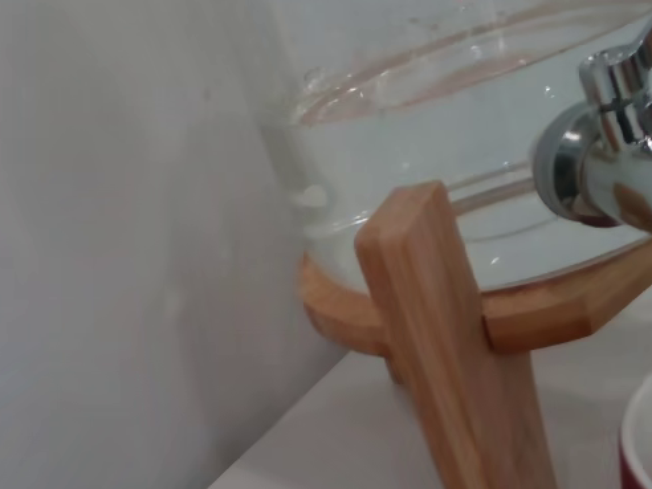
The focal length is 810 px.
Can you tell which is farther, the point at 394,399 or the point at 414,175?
the point at 394,399

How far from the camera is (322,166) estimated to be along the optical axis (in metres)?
0.242

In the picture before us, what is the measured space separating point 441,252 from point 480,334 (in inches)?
1.13

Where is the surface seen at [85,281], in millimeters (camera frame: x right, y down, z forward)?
(-101, 16, 335)

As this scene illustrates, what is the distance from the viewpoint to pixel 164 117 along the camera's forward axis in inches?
14.36

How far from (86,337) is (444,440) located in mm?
183

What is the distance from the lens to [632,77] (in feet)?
0.587

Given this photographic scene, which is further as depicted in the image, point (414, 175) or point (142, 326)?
point (142, 326)

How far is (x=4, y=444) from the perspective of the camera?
0.309 metres

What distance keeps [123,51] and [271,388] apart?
7.22 inches

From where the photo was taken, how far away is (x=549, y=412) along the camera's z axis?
342 mm

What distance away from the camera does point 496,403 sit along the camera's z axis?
0.220 meters

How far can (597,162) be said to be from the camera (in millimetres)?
196

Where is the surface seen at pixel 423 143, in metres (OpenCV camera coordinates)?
(0.027, -0.028, 0.223)

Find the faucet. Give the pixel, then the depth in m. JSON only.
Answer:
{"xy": [642, 171], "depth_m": 0.186}

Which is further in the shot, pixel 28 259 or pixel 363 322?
pixel 28 259

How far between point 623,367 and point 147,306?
20.8 centimetres

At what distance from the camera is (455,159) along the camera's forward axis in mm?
223
